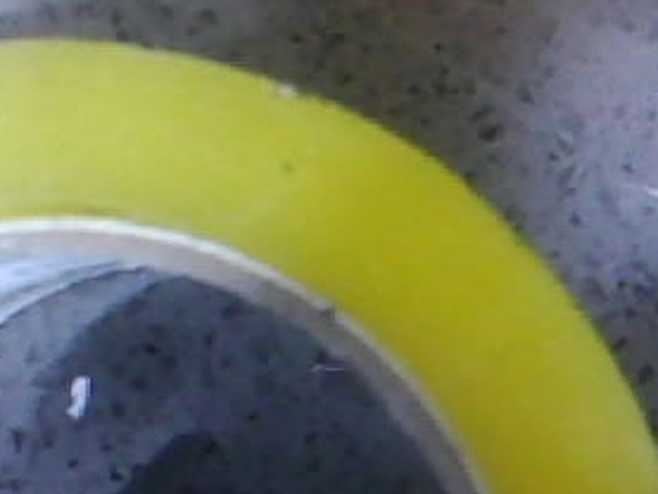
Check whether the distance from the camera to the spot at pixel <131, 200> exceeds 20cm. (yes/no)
no
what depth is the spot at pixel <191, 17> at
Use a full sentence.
The estimated depth of the spot at pixel <191, 17> from the camera is 14.7cm.
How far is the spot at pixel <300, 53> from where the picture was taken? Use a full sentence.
Judging by eye, the spot at pixel <300, 53> is 14.5cm from the camera.
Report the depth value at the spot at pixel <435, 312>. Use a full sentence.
The distance from the camera to the spot at pixel <435, 312> comes out to 8.9cm.
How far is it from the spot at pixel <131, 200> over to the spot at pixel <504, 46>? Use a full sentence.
As the crow flies, the spot at pixel <131, 200> to the spot at pixel <504, 46> is 6.8cm.
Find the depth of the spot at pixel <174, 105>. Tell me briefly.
The spot at pixel <174, 105> is at a depth of 9.1cm.
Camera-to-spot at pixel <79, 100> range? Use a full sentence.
The spot at pixel <79, 100> appears at a camera distance of 9.0cm.
